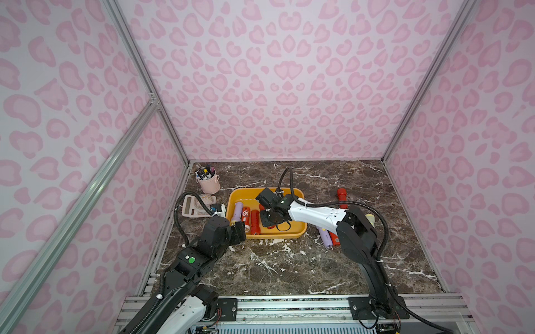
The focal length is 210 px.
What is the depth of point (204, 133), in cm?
112.6
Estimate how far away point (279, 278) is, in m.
0.823
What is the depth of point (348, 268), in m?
0.842
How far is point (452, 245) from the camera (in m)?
0.817
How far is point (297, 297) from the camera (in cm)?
78.3
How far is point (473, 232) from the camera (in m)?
0.730
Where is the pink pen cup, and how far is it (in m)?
(210, 186), 1.071 m
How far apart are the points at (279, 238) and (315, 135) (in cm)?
58.2
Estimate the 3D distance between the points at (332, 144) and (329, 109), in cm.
23.1
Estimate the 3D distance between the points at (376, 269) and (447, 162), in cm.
57.6
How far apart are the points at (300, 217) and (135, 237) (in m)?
0.680
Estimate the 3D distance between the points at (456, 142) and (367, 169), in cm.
43.5
